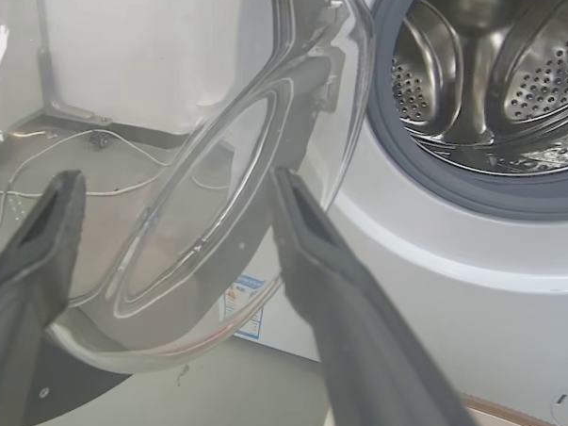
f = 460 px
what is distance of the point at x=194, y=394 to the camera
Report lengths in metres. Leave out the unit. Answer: 0.681
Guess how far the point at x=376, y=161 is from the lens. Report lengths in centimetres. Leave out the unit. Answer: 55.7
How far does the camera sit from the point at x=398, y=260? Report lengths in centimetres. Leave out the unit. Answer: 59.9
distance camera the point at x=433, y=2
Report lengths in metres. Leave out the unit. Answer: 0.793
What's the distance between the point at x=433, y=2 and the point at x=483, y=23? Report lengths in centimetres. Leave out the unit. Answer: 8.9
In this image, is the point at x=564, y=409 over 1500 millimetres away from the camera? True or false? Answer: False.
